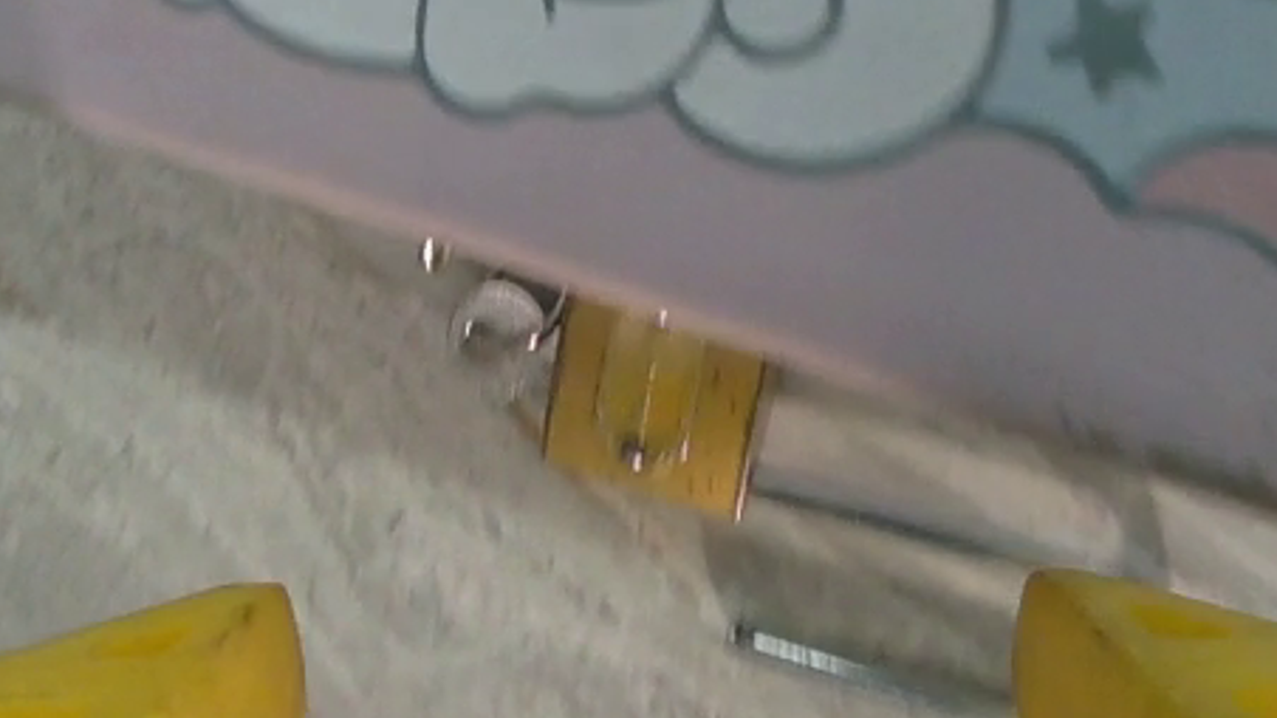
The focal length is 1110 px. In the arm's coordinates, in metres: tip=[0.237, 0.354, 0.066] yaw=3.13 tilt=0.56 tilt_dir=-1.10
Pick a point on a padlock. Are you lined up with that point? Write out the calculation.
Padlock: at (651, 414)
Where the gripper would land: (765, 513)
Offset right in the image ≈ -0.012 m
Offset up in the image ≈ 0.014 m
Image right, in the arm's axes = (cos(yaw), sin(yaw)) = (cos(3.13), sin(3.13)) = (-1.000, 0.012)
Image up, in the arm's axes = (-sin(yaw), cos(yaw)) = (-0.012, -1.000)
Move = offset right × image right + offset up × image up = -0.012 × (-1.000, 0.012) + 0.014 × (-0.012, -1.000) = (0.012, -0.014) m
Goal = tip + move = (0.237, 0.354) + (0.012, -0.014) = (0.249, 0.340) m
Length of the move = √(0.012² + (-0.014)²) = 0.018 m
Lined up (within 0.02 m)? 0.018 < 0.02, so yes
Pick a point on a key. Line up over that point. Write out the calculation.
Key: at (832, 662)
Where the gripper would land: (765, 513)
Offset right in the image ≈ 0.007 m
Offset up in the image ≈ -0.019 m
Image right, in the arm's axes = (cos(yaw), sin(yaw)) = (cos(3.13), sin(3.13)) = (-1.000, 0.012)
Image up, in the arm's axes = (-sin(yaw), cos(yaw)) = (-0.012, -1.000)
Move = offset right × image right + offset up × image up = 0.007 × (-1.000, 0.012) + (-0.019) × (-0.012, -1.000) = (-0.007, 0.019) m
Goal = tip + move = (0.237, 0.354) + (-0.007, 0.019) = (0.230, 0.373) m
Length of the move = √((-0.007)² + 0.019²) = 0.02025 m
Lined up before the move (within 0.02 m)? 0.02025 ≥ 0.02, so no
